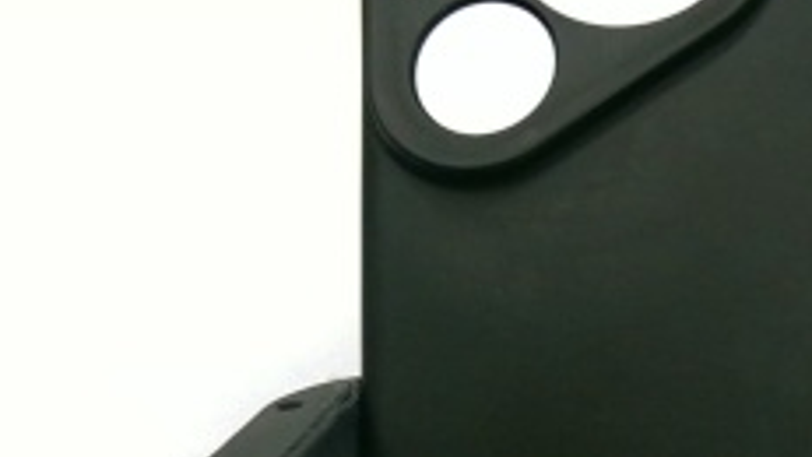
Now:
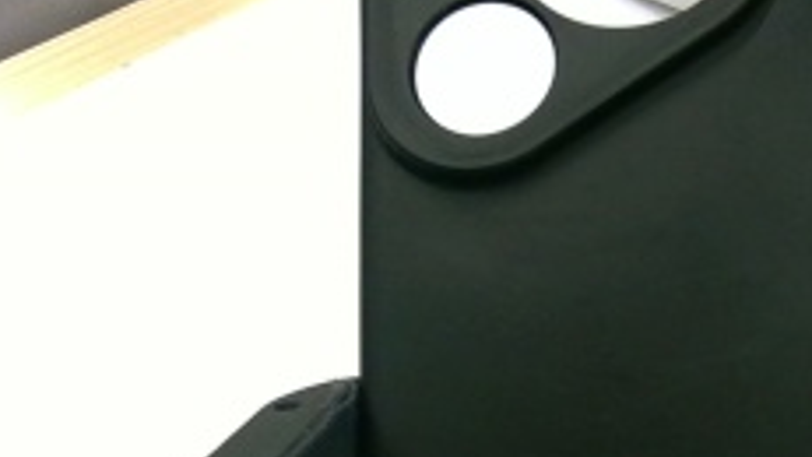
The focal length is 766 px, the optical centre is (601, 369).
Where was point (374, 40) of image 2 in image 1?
on the gripper
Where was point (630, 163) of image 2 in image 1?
moved
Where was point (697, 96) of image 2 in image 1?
moved
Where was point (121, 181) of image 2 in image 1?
out of view
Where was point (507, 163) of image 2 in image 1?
on the gripper
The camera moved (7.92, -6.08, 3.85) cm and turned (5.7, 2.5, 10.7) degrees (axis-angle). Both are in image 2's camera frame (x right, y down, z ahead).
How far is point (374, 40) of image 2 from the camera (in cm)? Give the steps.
In image 1: it moves with the camera, so can't triangulate
Depth by eye ~ 8.9 cm
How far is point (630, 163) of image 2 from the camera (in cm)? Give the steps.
In image 1: it moved, so can't triangulate
Depth by eye ~ 8.7 cm
